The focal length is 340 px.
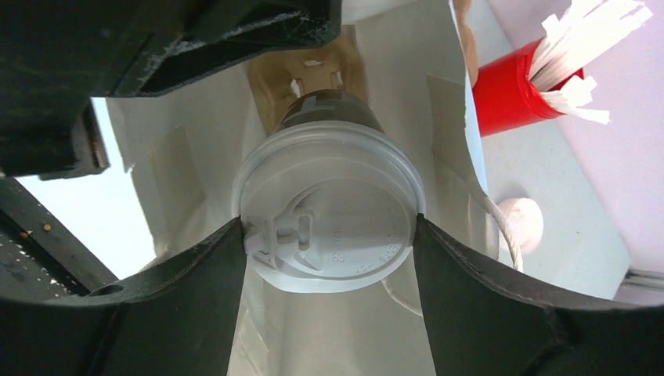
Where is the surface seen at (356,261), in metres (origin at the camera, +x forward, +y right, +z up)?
(0.156, 0.010, -0.034)

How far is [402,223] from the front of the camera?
14.5 cm

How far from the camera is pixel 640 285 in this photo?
0.740 m

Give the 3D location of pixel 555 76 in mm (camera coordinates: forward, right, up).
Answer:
(455, 301, 152)

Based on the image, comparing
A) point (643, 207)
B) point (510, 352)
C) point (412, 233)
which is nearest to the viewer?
point (510, 352)

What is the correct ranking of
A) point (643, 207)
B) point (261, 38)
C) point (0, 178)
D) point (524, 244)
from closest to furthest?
1. point (261, 38)
2. point (0, 178)
3. point (524, 244)
4. point (643, 207)

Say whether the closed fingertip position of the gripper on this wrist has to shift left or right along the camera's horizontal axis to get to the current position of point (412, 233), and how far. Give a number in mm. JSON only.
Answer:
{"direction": "right", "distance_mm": 35}

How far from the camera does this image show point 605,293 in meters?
0.688

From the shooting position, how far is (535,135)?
0.627 meters

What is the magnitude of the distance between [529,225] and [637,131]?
24.6cm

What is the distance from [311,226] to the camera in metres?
0.144

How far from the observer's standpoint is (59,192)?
326 mm

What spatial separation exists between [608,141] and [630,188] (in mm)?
113

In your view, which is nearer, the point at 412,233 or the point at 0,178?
the point at 412,233

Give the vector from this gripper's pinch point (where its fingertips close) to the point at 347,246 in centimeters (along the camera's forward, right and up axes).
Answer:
(0.2, 0.7, -0.9)

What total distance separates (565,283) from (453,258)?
2.263ft

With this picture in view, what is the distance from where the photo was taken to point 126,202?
35.0cm

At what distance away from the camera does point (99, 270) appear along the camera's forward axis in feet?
1.103

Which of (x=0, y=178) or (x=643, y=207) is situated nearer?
(x=0, y=178)

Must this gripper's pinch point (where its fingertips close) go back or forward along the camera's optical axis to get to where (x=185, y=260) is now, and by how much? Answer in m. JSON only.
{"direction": "back", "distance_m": 0.053}

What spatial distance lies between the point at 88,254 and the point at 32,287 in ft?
0.161

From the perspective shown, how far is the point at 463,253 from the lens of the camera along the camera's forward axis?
103 mm

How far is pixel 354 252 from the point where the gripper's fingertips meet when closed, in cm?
1.7

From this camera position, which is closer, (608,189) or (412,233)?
(412,233)

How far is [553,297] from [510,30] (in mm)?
675

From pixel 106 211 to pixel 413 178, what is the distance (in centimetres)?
33.4

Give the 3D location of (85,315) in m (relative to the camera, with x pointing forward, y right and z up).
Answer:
(0.050, -0.037, -0.019)
